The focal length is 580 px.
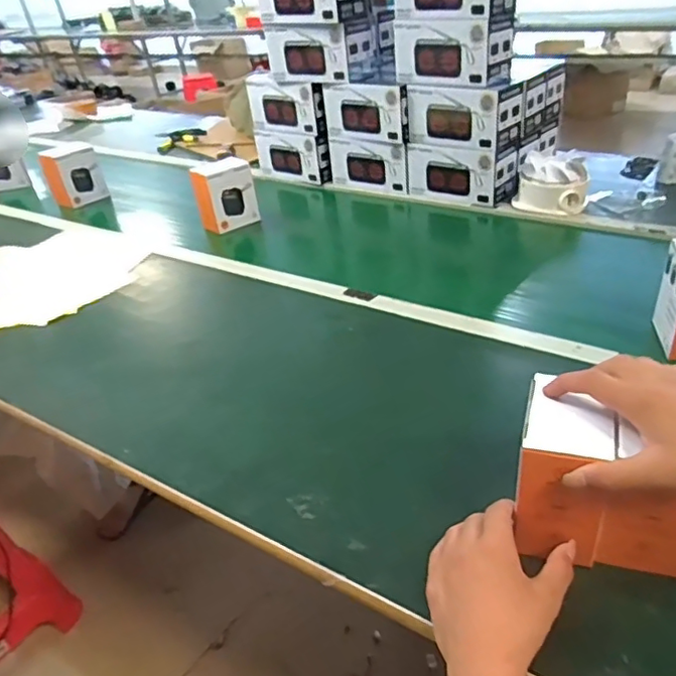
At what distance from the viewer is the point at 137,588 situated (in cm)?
132.6

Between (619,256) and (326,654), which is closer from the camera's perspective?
(619,256)

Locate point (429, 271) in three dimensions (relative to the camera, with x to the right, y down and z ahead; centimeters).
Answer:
(20.0, -13.9, 126.7)

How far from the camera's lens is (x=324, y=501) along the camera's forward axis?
522mm

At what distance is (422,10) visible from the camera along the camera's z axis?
107.1cm

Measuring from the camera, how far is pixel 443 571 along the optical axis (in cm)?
39.8

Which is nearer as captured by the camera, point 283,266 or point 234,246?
point 234,246

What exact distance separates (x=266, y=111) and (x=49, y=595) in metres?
1.103

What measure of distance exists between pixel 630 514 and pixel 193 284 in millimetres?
731

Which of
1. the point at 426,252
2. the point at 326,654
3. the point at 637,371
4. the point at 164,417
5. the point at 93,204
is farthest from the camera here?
the point at 93,204

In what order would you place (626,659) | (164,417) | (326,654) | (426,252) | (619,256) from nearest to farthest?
(626,659) → (164,417) → (619,256) → (326,654) → (426,252)

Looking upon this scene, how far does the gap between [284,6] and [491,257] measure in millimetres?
604

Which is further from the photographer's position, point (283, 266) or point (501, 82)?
point (283, 266)

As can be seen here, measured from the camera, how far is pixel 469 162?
1115 mm

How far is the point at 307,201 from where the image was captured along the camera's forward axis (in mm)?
1375

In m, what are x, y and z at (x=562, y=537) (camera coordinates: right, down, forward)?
(0.170, 0.151, 0.415)

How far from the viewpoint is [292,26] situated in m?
1.199

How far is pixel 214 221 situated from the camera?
113.5 cm

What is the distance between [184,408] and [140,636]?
810 millimetres

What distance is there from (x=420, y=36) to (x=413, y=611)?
3.281 feet

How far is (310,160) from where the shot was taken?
1333 mm

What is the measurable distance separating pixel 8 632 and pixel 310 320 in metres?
0.871

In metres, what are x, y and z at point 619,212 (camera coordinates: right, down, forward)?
(0.505, -0.224, 1.033)
